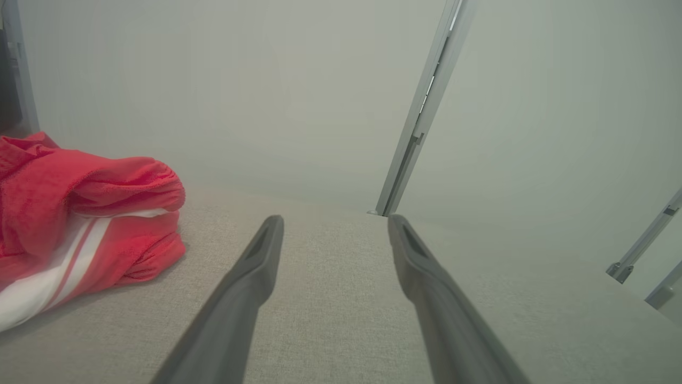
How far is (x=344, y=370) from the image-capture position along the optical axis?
217 millimetres

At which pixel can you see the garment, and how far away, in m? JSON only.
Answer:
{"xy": [78, 213], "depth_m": 0.210}

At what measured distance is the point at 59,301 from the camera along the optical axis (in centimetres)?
19.3

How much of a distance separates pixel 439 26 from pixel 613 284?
69.7 cm

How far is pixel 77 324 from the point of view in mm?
193

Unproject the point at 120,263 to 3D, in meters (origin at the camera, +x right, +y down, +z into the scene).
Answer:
(-0.194, 0.063, 0.220)

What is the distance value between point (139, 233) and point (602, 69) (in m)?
1.06

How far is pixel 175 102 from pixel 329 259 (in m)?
0.59

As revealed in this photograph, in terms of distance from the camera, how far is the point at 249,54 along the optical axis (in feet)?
2.03

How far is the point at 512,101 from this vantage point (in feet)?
2.33

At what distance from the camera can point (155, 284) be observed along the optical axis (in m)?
0.24

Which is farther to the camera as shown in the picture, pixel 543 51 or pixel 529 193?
pixel 529 193

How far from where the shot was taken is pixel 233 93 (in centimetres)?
65.4

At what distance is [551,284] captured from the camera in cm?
44.1

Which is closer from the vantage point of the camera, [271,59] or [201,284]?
[201,284]

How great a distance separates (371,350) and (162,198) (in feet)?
0.80

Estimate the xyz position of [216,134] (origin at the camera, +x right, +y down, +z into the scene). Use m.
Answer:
(-0.329, -0.151, 0.692)

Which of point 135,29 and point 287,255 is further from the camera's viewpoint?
point 135,29
